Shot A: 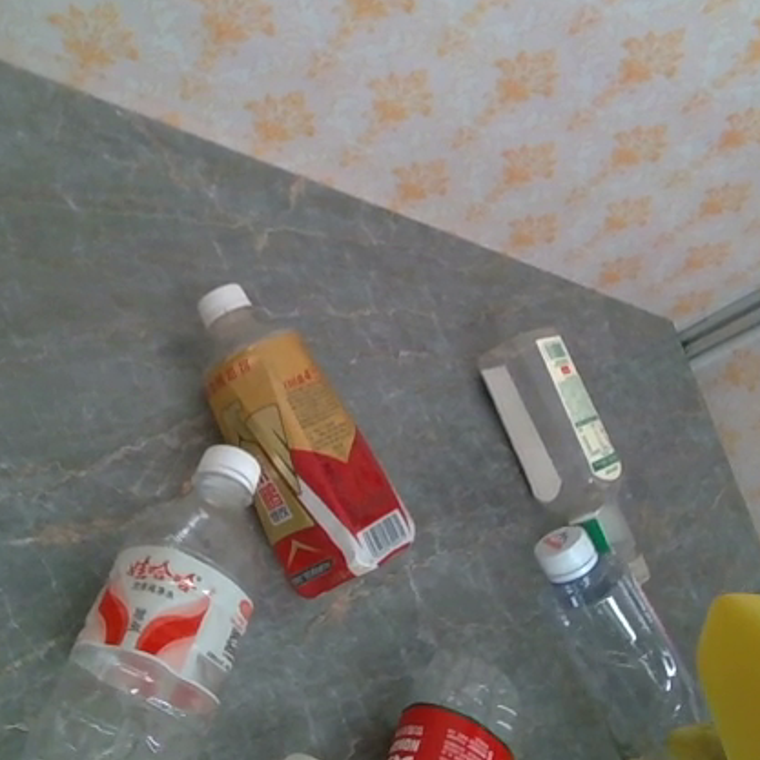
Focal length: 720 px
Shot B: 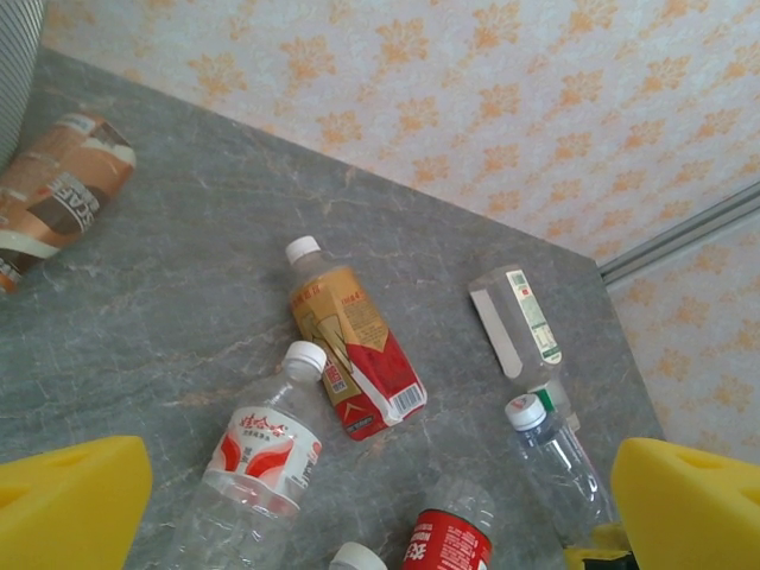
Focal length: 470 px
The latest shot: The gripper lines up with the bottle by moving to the left.
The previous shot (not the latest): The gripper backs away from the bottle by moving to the right.
